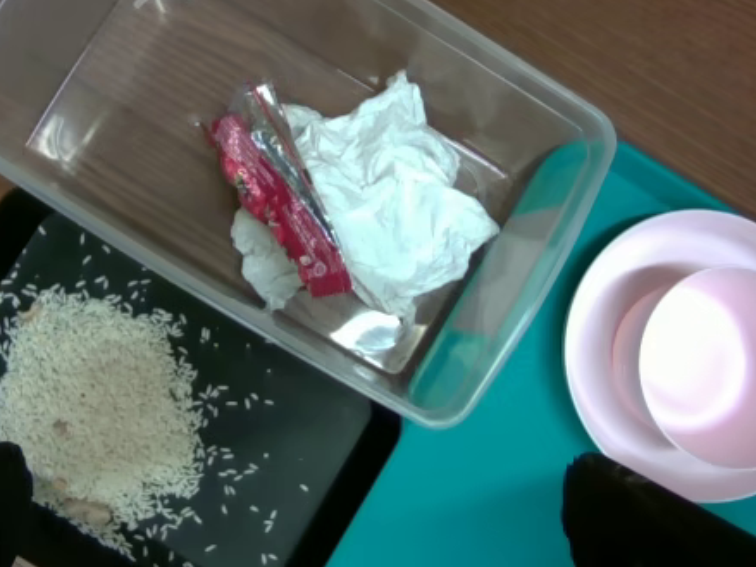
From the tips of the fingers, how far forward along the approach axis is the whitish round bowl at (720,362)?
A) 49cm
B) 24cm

B) 24cm

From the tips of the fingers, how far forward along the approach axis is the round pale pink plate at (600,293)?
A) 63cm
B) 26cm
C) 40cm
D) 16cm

B) 26cm

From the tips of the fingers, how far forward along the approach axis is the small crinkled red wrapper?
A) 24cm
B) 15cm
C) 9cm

A) 24cm

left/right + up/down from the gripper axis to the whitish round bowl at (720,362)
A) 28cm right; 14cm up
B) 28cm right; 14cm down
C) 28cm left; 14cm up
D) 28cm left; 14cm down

B) 28cm right; 14cm down

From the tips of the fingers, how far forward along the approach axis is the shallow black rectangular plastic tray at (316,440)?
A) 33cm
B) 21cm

B) 21cm

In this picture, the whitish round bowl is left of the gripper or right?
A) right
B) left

A) right

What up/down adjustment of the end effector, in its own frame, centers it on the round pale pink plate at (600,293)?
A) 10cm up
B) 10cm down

B) 10cm down

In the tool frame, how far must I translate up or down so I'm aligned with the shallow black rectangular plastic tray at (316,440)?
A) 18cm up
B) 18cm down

B) 18cm down

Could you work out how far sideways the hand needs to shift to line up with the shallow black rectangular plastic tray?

1cm right

